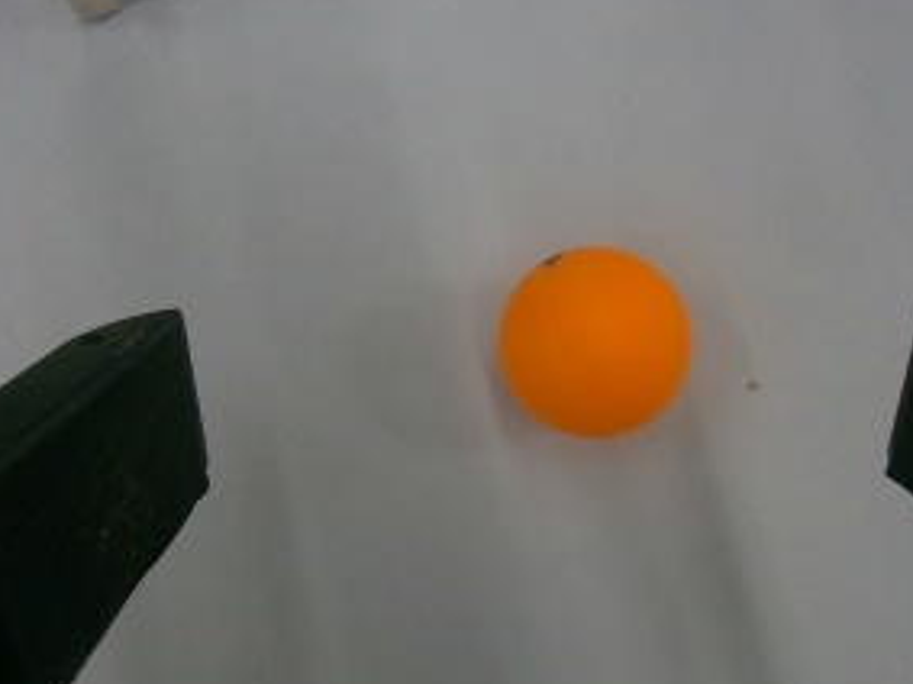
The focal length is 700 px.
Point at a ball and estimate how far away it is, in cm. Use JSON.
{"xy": [595, 343], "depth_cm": 13.5}
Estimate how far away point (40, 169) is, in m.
0.183
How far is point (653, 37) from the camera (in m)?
0.178
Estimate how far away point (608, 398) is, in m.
0.138
